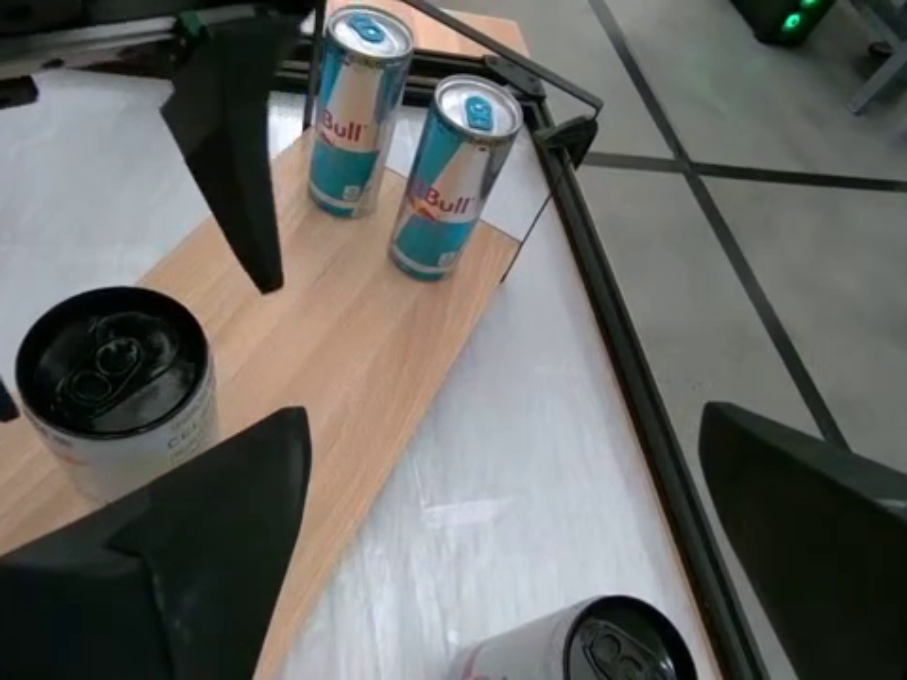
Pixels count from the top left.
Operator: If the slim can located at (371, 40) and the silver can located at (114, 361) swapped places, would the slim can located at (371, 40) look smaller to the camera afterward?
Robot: No
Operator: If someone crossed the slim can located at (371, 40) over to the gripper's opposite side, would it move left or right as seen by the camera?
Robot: Right
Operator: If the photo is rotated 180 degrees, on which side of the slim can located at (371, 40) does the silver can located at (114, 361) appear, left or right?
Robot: Right
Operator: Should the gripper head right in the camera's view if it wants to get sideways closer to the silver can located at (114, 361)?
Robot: No
